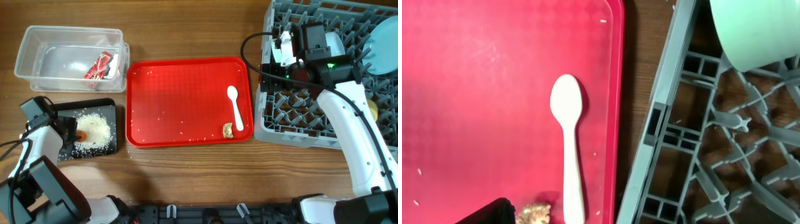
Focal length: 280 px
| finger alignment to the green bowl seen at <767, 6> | right by 3.1 inches, up by 2.3 inches |
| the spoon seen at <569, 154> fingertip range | 8.1 inches |
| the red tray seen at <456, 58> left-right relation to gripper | left |
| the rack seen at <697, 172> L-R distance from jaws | right by 2.7 inches |
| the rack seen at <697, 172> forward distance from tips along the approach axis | 5.9 inches |
